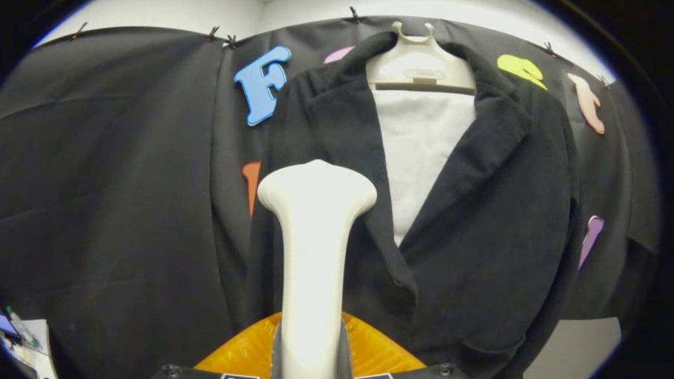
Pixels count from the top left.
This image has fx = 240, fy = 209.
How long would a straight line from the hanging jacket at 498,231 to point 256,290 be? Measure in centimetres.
35.0 centimetres
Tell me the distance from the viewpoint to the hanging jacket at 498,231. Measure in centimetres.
19.3 centimetres
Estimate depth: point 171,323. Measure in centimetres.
60.2 centimetres
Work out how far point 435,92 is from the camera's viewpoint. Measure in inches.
9.7 inches
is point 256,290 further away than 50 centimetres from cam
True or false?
False
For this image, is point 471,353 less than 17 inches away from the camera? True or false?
True
